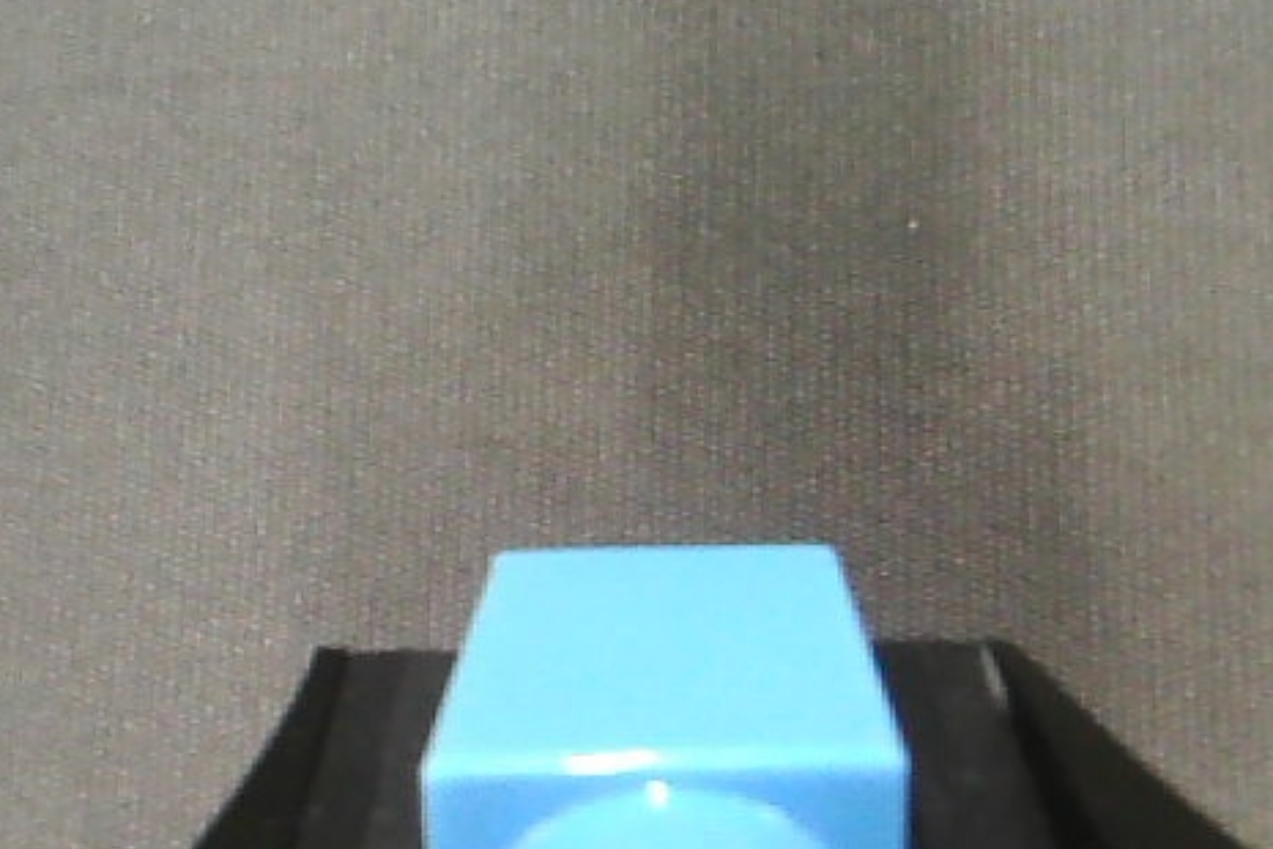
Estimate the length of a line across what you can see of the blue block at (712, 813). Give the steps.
Actual span ~ 2.8 cm
Edge pixels: (425, 813), (904, 813)
Span in the image = 904 - 425 = 479 px
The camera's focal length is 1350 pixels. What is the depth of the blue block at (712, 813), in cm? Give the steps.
Distance from the camera = focal length * actual span / span in the image = 1350 * 2.8 / 479 = 7.9 cm
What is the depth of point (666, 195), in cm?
23.2
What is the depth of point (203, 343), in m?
0.24
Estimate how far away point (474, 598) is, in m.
0.23
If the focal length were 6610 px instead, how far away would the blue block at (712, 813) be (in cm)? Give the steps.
Distance from the camera = focal length * actual span / span in the image = 6610 * 2.8 / 479 = 38.6 cm
